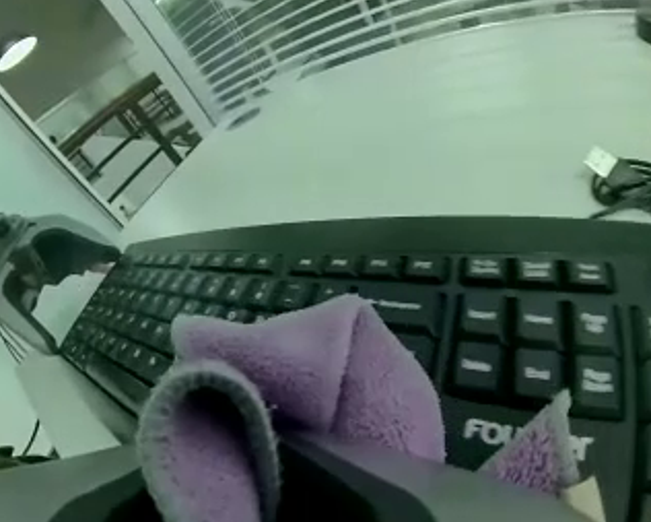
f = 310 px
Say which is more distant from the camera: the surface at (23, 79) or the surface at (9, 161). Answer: the surface at (23, 79)
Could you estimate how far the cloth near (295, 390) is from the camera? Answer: around 0.095 m
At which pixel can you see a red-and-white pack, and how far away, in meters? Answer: I can't answer that: there isn't a red-and-white pack in the photo.
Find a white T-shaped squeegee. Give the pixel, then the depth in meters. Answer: I can't tell, because I don't see any white T-shaped squeegee.
